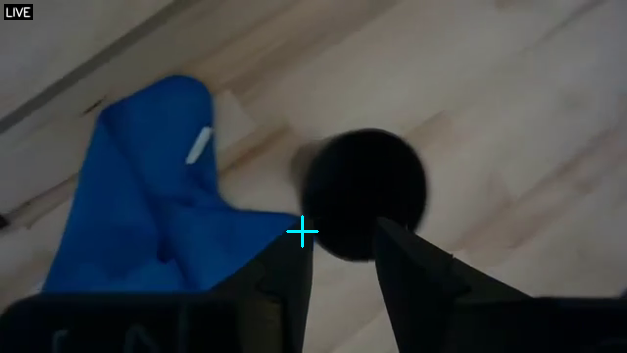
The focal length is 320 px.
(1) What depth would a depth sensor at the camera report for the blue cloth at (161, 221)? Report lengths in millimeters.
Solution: approx. 273 mm
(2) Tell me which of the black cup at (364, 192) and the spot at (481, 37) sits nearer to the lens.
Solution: the black cup at (364, 192)
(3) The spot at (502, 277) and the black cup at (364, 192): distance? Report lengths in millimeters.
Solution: approx. 286 mm
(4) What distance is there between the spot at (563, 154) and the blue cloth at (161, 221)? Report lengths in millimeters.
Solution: approx. 436 mm
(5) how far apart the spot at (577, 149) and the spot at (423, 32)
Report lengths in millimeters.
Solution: approx. 235 mm
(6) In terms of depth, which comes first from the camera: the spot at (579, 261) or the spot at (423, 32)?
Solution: the spot at (423, 32)
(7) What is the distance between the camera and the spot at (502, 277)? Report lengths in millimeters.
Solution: approx. 372 mm
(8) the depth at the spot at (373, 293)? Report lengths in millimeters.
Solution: approx. 340 mm
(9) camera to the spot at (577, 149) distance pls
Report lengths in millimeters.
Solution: approx. 367 mm
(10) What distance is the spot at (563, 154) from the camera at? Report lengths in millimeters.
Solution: approx. 364 mm
